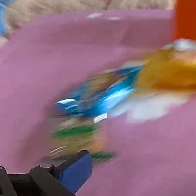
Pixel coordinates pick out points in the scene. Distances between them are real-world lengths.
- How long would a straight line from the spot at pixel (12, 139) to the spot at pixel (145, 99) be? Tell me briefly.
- Around 16.4 centimetres, point to point.
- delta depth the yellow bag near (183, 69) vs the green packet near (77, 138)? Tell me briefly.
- by 4.4 centimetres
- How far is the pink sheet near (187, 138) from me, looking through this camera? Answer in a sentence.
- Its depth is about 21.2 centimetres.
